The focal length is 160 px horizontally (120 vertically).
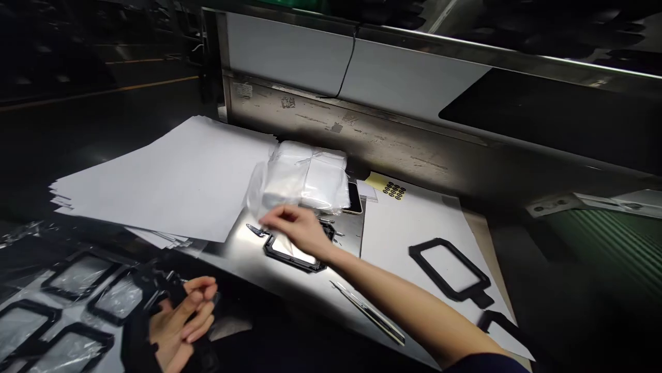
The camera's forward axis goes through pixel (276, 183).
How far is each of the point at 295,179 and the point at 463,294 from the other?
494 mm

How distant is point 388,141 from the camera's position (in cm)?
50.2

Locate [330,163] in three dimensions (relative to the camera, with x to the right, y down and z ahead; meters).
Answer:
(0.160, -0.079, 0.485)

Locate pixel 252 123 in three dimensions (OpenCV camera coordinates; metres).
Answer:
(-0.096, -0.308, 0.640)

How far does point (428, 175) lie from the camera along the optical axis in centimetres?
54.5

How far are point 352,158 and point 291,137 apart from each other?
250 millimetres

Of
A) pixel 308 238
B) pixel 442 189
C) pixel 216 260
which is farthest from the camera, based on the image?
pixel 442 189

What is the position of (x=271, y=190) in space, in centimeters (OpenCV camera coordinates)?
(-1.4, 2.5, 40.7)

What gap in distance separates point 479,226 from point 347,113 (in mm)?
629

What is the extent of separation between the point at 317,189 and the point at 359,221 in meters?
0.174

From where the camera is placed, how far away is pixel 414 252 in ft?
1.317

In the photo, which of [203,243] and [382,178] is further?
[382,178]

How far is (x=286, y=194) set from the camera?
0.400 metres

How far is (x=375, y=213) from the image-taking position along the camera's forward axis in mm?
479

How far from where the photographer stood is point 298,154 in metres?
0.503

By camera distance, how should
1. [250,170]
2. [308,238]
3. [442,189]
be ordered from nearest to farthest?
[308,238] < [250,170] < [442,189]

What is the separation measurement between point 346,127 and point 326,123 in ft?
0.207

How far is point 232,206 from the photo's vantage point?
14.52 inches

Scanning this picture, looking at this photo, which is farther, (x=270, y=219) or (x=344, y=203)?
(x=344, y=203)

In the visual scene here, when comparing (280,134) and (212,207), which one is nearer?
(212,207)

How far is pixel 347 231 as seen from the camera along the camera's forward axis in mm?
423

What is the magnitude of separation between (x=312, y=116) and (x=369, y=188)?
0.371m

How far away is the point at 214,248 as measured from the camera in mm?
356
